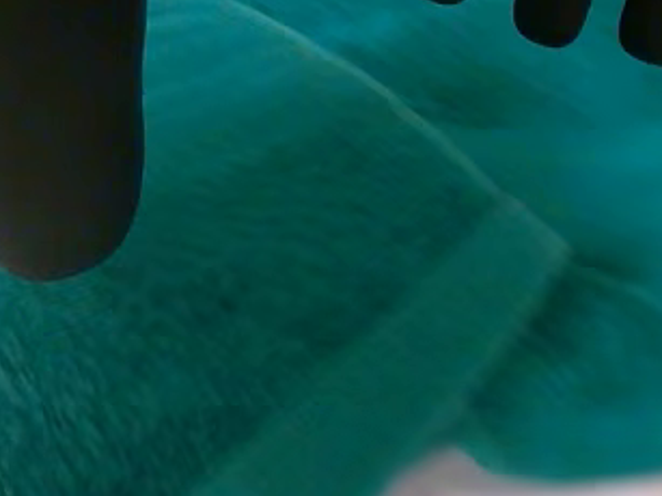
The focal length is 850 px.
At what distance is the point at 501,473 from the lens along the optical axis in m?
0.18

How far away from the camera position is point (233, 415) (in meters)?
0.17

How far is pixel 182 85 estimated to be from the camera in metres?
0.19

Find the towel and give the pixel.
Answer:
(309,300)

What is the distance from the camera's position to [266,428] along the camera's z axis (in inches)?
6.53

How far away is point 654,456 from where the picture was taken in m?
0.19

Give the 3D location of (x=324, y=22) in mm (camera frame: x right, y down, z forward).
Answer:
(-1, -56, 211)

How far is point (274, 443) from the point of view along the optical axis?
0.17 metres

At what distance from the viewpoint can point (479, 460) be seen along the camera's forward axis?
0.18m

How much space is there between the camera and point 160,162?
18.1 cm
